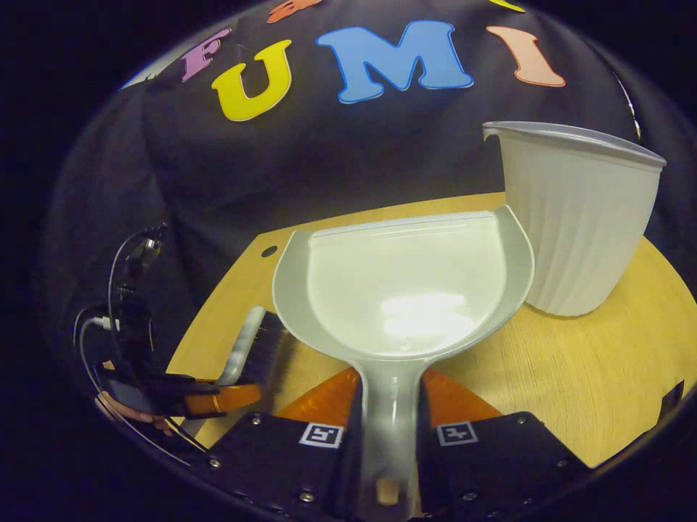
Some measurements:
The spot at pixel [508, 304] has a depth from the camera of 126 mm.
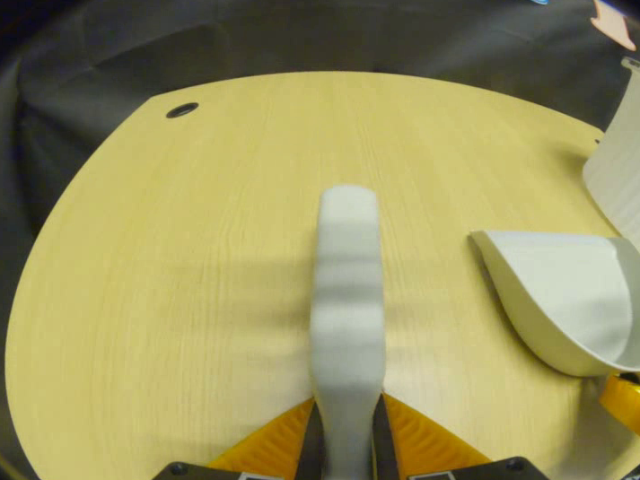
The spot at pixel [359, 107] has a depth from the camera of 315 mm.
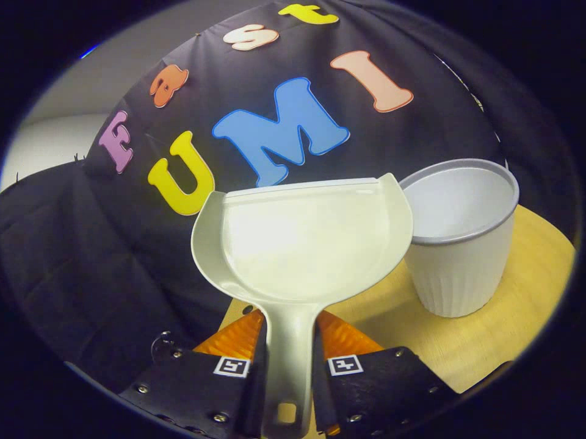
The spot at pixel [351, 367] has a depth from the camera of 57 mm.
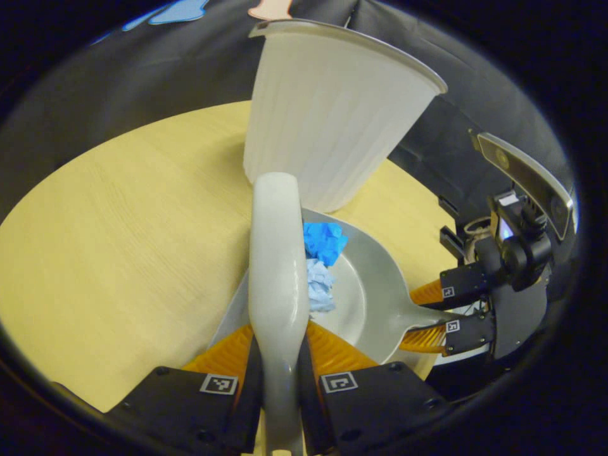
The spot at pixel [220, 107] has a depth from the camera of 506 mm.
